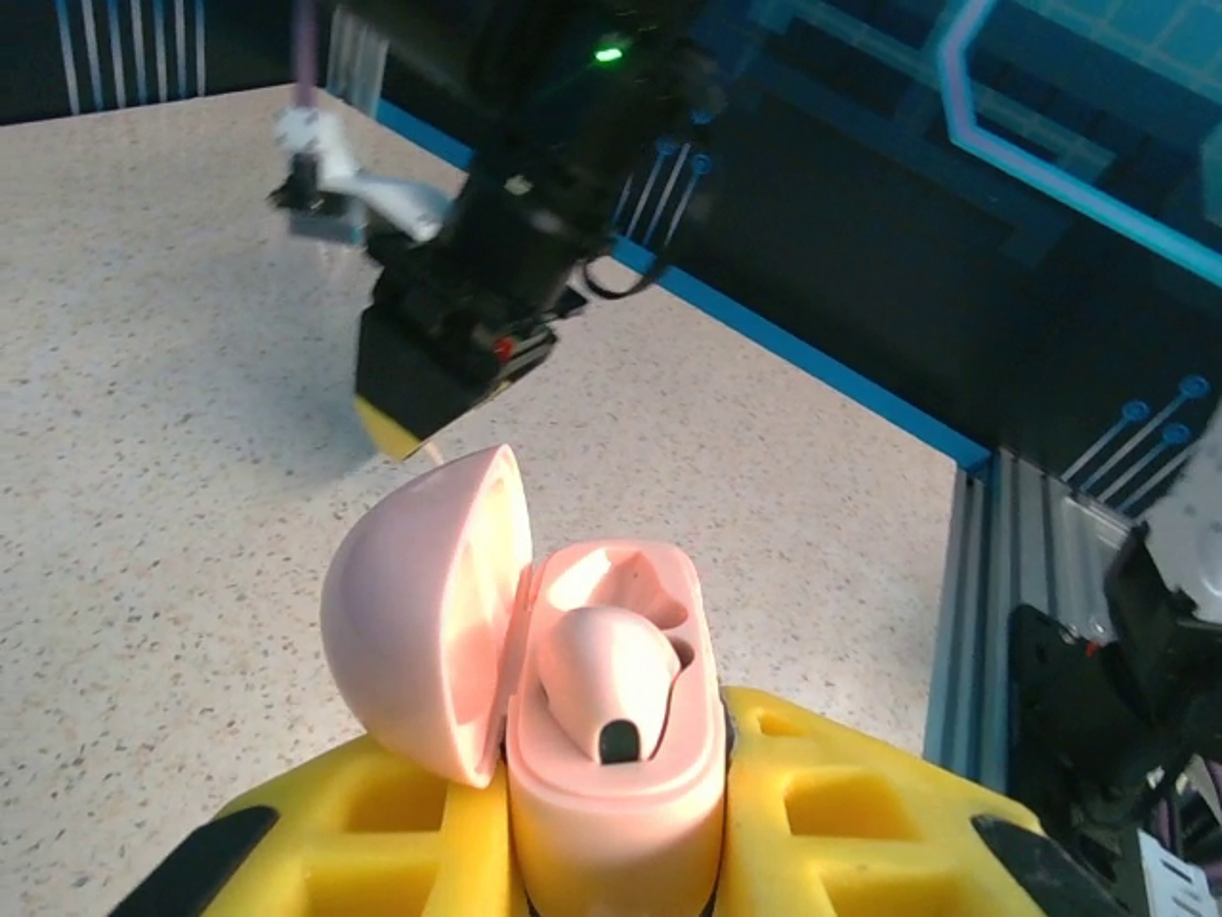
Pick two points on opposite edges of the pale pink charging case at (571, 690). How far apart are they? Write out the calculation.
Real size ≈ 4.4 cm
Edge pixels: (388, 498), (719, 845)
Size in the image = √((719 - 388)² + (845 - 498)²) = 480 px
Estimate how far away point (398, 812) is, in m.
0.067
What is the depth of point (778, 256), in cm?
68.2
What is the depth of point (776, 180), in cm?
65.0
